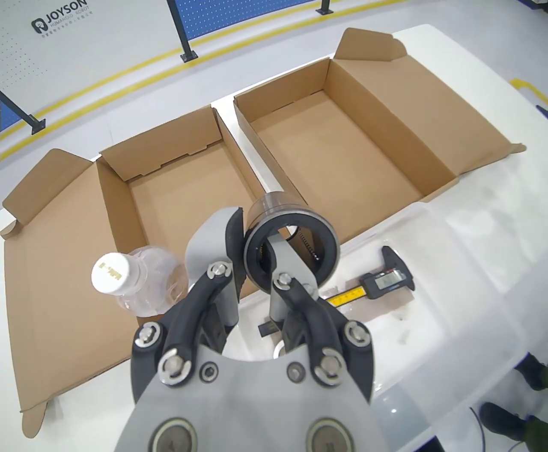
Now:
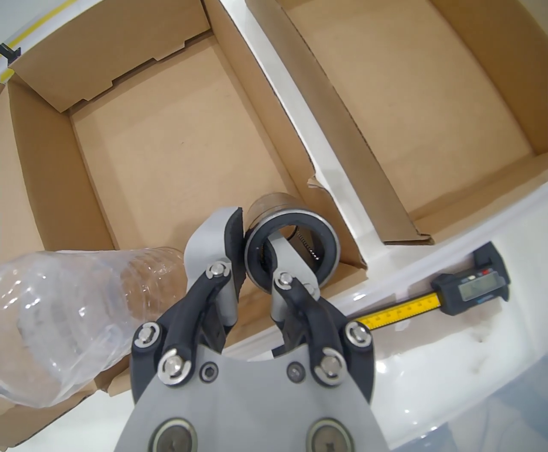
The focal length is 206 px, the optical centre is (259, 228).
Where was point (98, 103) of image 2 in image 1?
[149, 177]
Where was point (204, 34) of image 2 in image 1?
[218, 141]
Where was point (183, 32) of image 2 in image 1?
[206, 140]
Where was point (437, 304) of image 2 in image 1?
[364, 293]
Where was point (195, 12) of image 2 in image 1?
[213, 131]
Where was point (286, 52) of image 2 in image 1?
[264, 153]
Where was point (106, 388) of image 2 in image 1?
hidden
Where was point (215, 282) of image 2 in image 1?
on the gripper
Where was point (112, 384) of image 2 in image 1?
hidden
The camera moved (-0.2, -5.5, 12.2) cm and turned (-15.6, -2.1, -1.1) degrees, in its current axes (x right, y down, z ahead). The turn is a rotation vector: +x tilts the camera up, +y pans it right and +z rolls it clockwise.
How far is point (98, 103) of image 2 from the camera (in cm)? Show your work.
Match in image 1: (149, 177)
Lens distortion: too large to triangulate
Estimated depth ≈ 23.1 cm
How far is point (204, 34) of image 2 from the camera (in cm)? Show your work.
Match in image 1: (218, 141)
Lens distortion: too large to triangulate
Estimated depth ≈ 22.4 cm
